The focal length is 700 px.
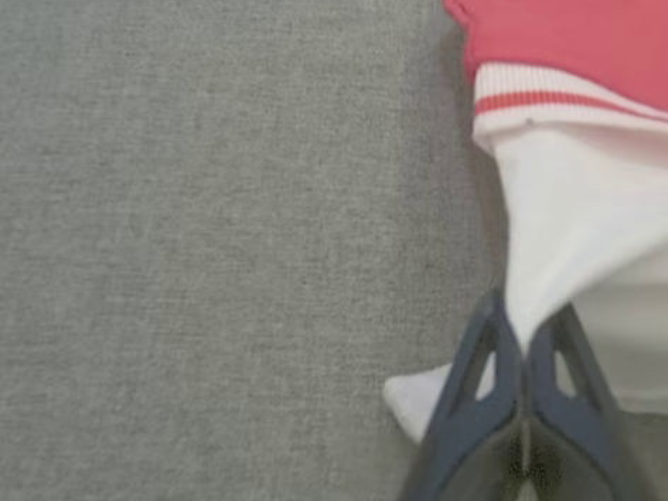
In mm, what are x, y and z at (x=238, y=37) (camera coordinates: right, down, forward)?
(-28, -64, 217)

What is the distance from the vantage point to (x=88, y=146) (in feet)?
0.673

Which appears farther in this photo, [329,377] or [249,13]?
[249,13]

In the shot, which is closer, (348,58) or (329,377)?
(329,377)

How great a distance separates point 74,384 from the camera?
0.573ft

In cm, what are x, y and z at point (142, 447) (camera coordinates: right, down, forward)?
(-3.9, 4.2, 16.6)

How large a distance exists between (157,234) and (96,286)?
0.059ft

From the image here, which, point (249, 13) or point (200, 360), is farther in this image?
point (249, 13)

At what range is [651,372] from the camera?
0.433ft

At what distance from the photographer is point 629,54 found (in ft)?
0.562

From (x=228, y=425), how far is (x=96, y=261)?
0.054 m

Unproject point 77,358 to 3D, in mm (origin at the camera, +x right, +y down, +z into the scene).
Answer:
(-56, 24, 178)

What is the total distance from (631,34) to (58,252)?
15.9 cm

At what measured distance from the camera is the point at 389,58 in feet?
0.682

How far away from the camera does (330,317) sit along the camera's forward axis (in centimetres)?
17.4

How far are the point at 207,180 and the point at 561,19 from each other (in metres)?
0.106

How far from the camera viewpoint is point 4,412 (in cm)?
17.5

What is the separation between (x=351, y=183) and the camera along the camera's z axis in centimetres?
19.0

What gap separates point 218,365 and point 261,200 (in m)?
0.044

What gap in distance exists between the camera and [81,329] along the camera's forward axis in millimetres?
181

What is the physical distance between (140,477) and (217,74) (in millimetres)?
109
